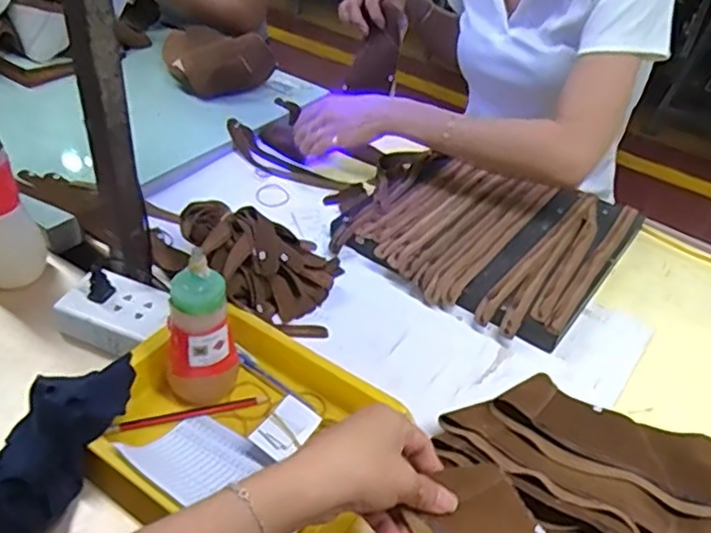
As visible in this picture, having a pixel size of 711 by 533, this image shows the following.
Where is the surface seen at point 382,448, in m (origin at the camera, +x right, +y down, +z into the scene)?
(0.016, 0.107, 0.380)

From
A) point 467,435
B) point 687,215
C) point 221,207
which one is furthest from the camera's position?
point 687,215

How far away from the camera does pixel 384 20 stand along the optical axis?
3.092 feet

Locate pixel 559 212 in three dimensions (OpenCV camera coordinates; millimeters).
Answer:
(262, -69, 847)

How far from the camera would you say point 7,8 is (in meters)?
0.951

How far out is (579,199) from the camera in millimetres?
867

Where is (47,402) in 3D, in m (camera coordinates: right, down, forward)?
(-0.257, 0.114, 0.531)

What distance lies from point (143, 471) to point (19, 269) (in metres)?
0.313

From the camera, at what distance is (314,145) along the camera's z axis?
0.818 m

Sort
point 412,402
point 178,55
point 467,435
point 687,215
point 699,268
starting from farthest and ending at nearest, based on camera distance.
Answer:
point 687,215
point 178,55
point 699,268
point 412,402
point 467,435

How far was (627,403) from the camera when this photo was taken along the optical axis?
25.01 inches

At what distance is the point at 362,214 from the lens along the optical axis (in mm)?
799

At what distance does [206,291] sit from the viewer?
0.533m

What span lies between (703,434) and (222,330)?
17.84 inches

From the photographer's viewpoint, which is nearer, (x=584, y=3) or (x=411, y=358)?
(x=411, y=358)

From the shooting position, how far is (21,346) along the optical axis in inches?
24.58

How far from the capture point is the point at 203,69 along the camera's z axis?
3.270ft

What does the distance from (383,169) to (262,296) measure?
315 mm

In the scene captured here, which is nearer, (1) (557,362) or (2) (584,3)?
(1) (557,362)

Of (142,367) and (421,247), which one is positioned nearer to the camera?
(142,367)

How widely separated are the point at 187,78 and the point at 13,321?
0.483m

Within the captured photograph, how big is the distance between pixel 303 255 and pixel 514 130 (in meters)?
0.299

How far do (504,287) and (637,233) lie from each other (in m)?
0.269
